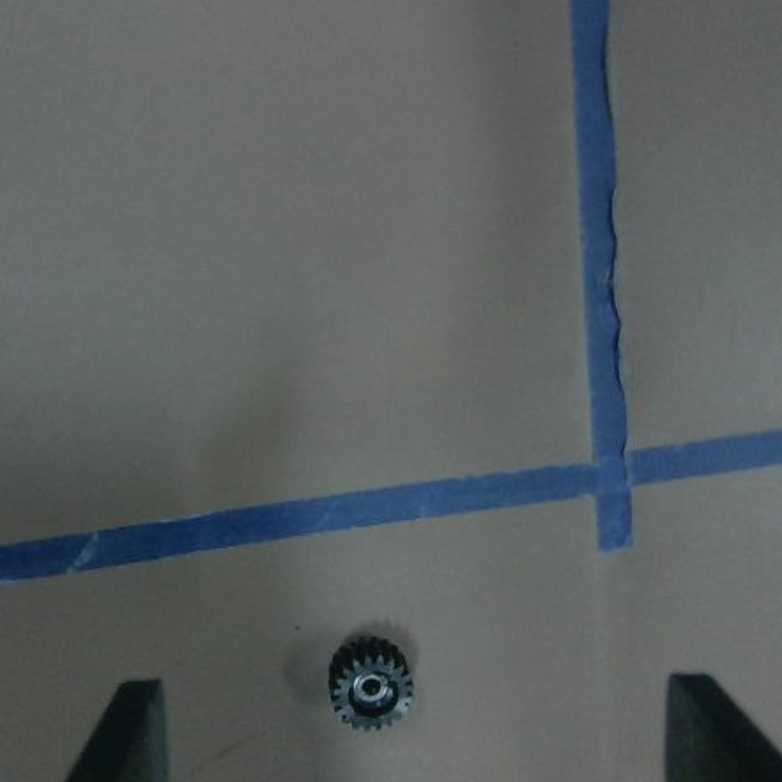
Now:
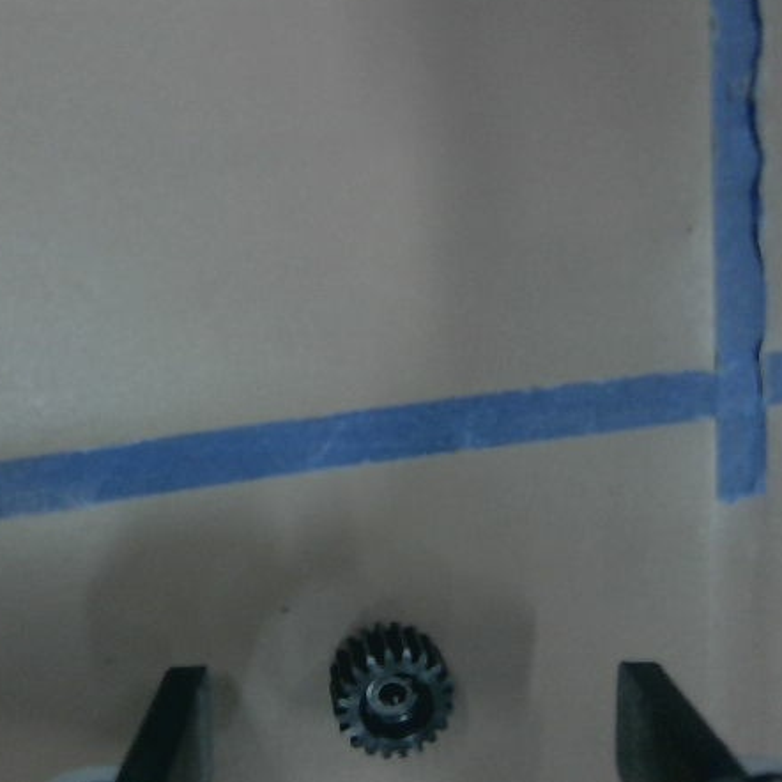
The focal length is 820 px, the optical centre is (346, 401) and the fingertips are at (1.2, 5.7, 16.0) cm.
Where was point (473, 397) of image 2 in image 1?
[425, 483]
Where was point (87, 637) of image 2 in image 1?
[164, 649]
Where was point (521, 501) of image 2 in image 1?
[460, 554]
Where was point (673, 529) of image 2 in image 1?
[567, 573]
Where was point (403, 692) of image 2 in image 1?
[378, 685]
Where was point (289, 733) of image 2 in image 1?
[299, 713]
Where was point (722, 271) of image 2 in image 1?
[595, 397]
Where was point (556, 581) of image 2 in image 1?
[485, 608]
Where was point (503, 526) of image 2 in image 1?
[448, 571]
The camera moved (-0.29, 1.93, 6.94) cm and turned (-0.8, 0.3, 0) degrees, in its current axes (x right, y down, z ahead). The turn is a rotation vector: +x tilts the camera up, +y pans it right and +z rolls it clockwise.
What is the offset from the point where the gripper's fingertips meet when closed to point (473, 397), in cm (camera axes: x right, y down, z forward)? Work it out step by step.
In image 1: (425, 483)
Lens distortion: small
Without the rotation = (425, 483) rotated by (0.8, -0.3, 0) degrees = (421, 471)
Shift in y = 471 - 397 = 74 px
Pixels from centre = 471 - 401 = 70 px
Depth = (focal length * move down - pixels from centre * move ahead) / shift = (820 * 1.93 - 70 * 6.94) / 74 = (1582.6 - 485.8) / 74 = 1096.8 / 74 = 14.8 cm
Right of the camera = (x - centre x) * depth / focal length = (473 - 346) * 14.8 / 820 = 2.3 cm
Down from the camera = (y - centre y) * depth / focal length = (397 - 401) * 14.8 / 820 = -0.1 cm
From the fingertips = (right, down, depth) - fingertips = (2.3, -0.1, 14.8) - (1.2, 5.7, 16.0) = (1.1, -5.8, -1.2) cm
Between the fingers? no
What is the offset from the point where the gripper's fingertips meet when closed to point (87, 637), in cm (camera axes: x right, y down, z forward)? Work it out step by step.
In image 1: (164, 649)
Lens distortion: small
Without the rotation = (164, 649) rotated by (0.8, -0.3, 0) degrees = (160, 637)
Shift in x = 160 - 87 = 73 px
Pixels from centre = 160 - 346 = -186 px
Depth = (focal length * move right - pixels from centre * move ahead) / shift = (820 * (-0.29) - (-186) * 6.94) / 73 = (-237.8 - (-1290.84)) / 73 = 1053.04 / 73 = 14.4 cm
Right of the camera = (x - centre x) * depth / focal length = (87 - 346) * 14.4 / 820 = -4.5 cm
Down from the camera = (y - centre y) * depth / focal length = (637 - 401) * 14.4 / 820 = 4.1 cm
From the fingertips = (right, down, depth) - fingertips = (-4.5, 4.1, 14.4) - (1.2, 5.7, 16.0) = (-5.7, -1.6, -1.6) cm
Between the fingers? no
